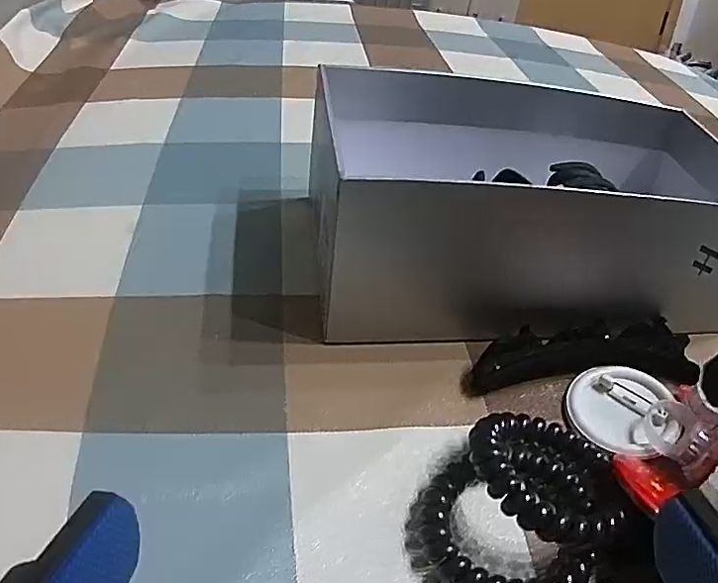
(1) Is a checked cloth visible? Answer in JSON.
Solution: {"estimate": true}
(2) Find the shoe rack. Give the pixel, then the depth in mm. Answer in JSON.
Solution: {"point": null, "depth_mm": null}
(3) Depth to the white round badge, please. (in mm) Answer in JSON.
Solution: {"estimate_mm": 189}
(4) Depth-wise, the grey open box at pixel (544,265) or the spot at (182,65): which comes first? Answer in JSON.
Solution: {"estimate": "grey open box at pixel (544,265)"}
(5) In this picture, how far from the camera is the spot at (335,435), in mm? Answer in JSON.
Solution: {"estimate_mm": 180}
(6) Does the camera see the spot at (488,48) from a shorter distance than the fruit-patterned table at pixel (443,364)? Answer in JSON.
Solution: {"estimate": null}
